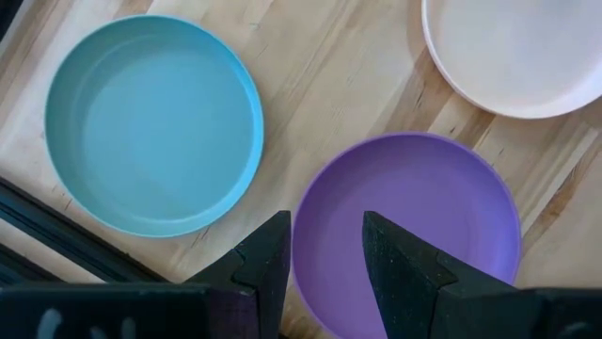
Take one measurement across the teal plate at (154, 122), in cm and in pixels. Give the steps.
Actual size ≈ 18.7 cm
Opposite edges: (44, 126), (262, 126)
Size in the image = 262 - 44 = 218 px
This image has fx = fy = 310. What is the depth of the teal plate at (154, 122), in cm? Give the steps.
Distance from the camera = focal length × actual size / size in the image = 310 × 18.7 / 218 = 26.6 cm
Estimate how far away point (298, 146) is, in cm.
27.6
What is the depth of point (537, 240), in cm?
28.3
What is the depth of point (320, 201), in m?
0.27
